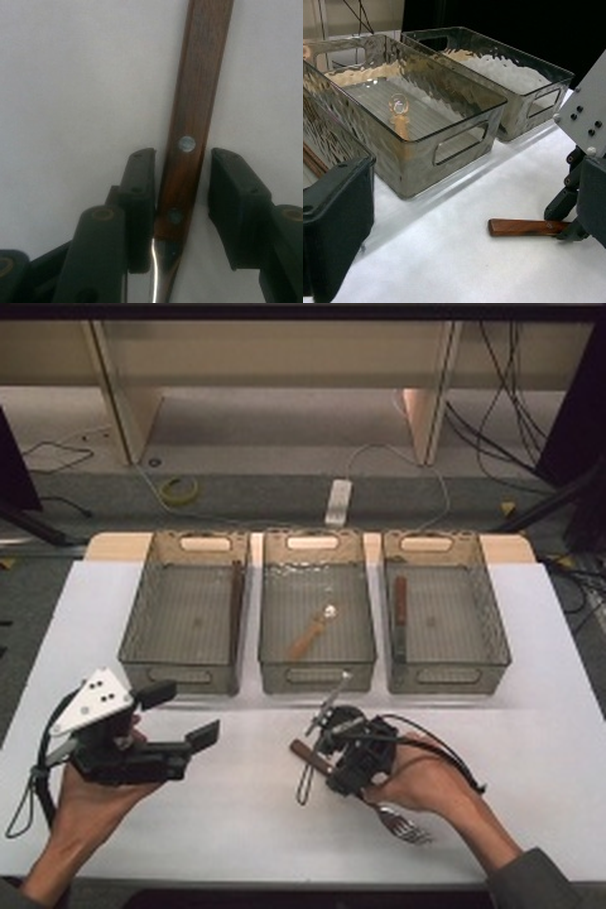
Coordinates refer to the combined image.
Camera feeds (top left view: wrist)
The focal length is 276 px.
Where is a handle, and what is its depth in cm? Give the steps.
Location: (194, 114)
Endpoints: (171, 115), (209, 122)
Apparent size = √((209 − 171)² + (122 − 115)²) = 39 px
Real size ≈ 1.2 cm
Depth = focal length × real size ÷ apparent size = 276 × 1.2 ÷ 39 = 8.5 cm
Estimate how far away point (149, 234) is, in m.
0.072
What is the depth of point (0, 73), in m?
0.113
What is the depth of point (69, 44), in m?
0.112
